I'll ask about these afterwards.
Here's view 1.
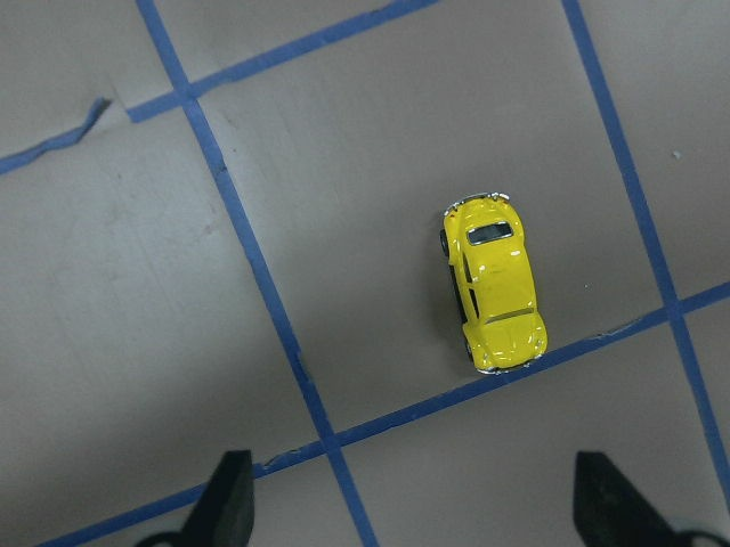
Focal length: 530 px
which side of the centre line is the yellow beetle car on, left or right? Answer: right
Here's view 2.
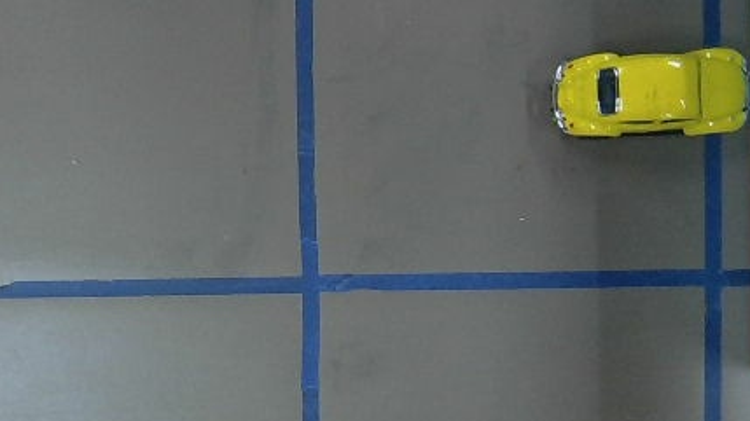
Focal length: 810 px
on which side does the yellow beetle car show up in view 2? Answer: right
